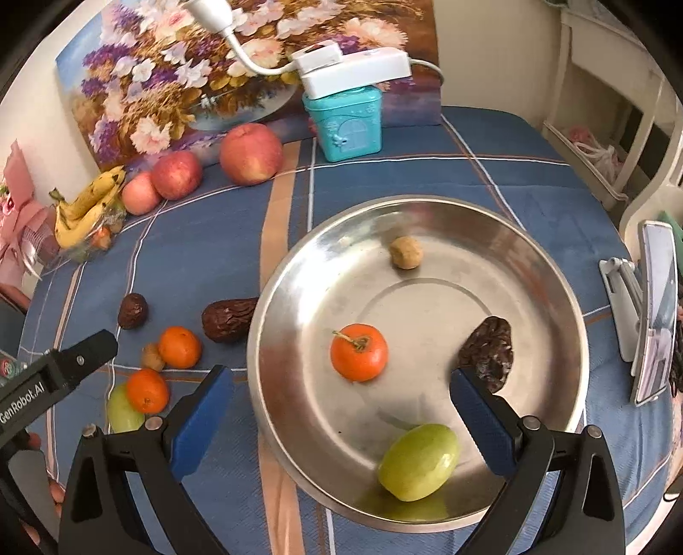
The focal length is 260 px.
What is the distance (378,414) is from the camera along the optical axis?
0.156m

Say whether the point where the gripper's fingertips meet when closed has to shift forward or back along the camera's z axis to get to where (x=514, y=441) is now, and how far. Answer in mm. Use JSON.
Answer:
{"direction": "back", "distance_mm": 73}

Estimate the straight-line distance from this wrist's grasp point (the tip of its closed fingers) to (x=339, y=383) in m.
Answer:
0.047

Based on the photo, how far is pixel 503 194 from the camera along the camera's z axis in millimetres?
226

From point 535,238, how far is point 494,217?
6.9 cm

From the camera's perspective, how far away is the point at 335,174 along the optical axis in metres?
0.265

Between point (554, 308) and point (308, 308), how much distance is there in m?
0.188

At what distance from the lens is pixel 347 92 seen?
21.4 cm

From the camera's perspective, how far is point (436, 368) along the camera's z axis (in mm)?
164

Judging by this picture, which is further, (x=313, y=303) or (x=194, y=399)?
(x=313, y=303)

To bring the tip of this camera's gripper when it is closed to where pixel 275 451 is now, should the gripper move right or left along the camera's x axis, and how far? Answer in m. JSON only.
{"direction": "left", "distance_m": 0.037}

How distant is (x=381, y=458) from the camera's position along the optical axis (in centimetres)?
14.2

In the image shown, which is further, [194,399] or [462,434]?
[462,434]

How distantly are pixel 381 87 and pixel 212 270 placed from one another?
1.005 feet

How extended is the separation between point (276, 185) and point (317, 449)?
10.18 inches

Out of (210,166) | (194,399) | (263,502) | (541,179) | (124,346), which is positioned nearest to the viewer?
(194,399)

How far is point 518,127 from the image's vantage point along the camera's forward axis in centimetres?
29.9

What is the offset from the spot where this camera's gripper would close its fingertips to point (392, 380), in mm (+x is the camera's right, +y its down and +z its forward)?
(34, 22, 36)

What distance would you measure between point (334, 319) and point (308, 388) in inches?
2.10

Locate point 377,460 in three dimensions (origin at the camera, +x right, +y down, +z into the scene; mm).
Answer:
(23, 106, 141)

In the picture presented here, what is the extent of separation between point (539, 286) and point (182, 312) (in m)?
0.307

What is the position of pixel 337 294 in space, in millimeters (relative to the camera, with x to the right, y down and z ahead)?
(-2, 1, 199)

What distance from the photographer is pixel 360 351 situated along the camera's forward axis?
0.486ft

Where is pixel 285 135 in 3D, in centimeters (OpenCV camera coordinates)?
(-7.8, -22.4, 31.8)

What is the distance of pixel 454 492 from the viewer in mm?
114

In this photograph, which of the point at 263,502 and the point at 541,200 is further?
the point at 541,200

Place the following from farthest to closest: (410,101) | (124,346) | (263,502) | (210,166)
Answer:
(210,166)
(410,101)
(124,346)
(263,502)
